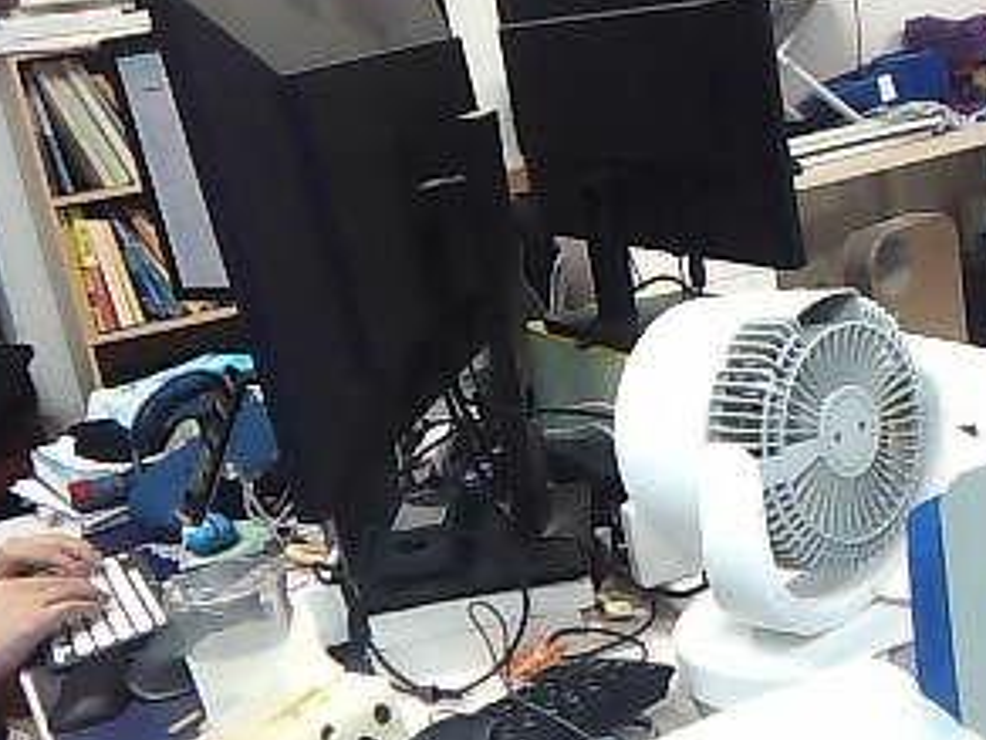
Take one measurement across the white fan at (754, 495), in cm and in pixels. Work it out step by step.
Physical size ≈ 22.8 cm
Endpoints: (624, 512), (933, 474)
Size in the image = √((933 − 624)² + (512 − 474)²) = 311 px
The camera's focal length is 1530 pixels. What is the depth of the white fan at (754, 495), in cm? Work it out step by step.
Depth = focal length × physical size ÷ size in the image = 1530 × 22.8 ÷ 311 = 112.2 cm
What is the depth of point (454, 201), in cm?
130.4
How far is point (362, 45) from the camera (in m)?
1.224
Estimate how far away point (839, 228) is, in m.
3.764
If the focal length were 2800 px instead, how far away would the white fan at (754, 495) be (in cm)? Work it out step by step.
Depth = focal length × physical size ÷ size in the image = 2800 × 22.8 ÷ 311 = 205.3 cm
